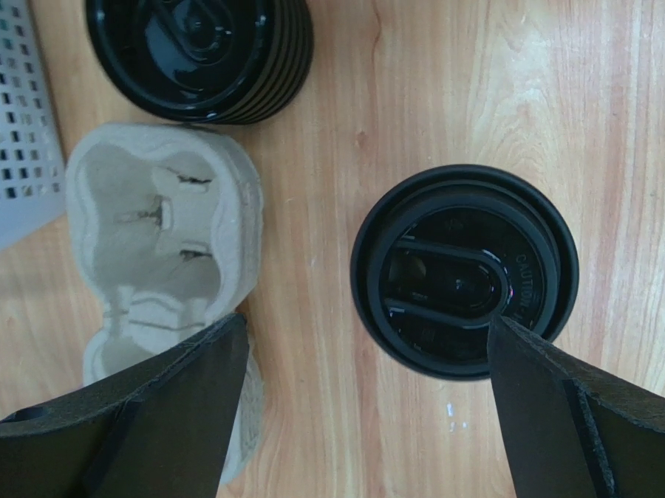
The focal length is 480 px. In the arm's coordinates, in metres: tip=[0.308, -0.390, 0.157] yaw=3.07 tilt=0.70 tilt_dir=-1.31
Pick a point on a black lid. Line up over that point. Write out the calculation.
Black lid: pixel (463, 271)
Where the gripper would land: (392, 300)
Error right in the image ≈ 0.025 m
Error up in the image ≈ 0.012 m
Image right, in the arm's axes = (cos(yaw), sin(yaw)) = (cos(3.07), sin(3.07)) = (-0.997, 0.072)
Image up, in the arm's axes = (-sin(yaw), cos(yaw)) = (-0.072, -0.997)
Move = error right · image right + error up · image up = 0.025 · (-0.997, 0.072) + 0.012 · (-0.072, -0.997) = (-0.026, -0.010) m
Goal = tip + move = (0.308, -0.390) + (-0.026, -0.010) = (0.282, -0.400) m
Distance to move = √((-0.026)² + (-0.010)²) = 0.028 m
Lined up before moving (within 0.02 m)? 0.028 ≥ 0.02, so no
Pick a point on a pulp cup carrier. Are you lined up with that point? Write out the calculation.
Pulp cup carrier: pixel (168, 233)
Where the gripper would land: (392, 300)
Error right in the image ≈ -0.162 m
Error up in the image ≈ 0.007 m
Image right, in the arm's axes = (cos(yaw), sin(yaw)) = (cos(3.07), sin(3.07)) = (-0.997, 0.072)
Image up, in the arm's axes = (-sin(yaw), cos(yaw)) = (-0.072, -0.997)
Move = error right · image right + error up · image up = -0.162 · (-0.997, 0.072) + 0.007 · (-0.072, -0.997) = (0.161, -0.019) m
Goal = tip + move = (0.308, -0.390) + (0.161, -0.019) = (0.469, -0.409) m
Distance to move = √(0.161² + (-0.019)²) = 0.162 m
Lined up (within 0.02 m)? 0.162 ≥ 0.02, so no
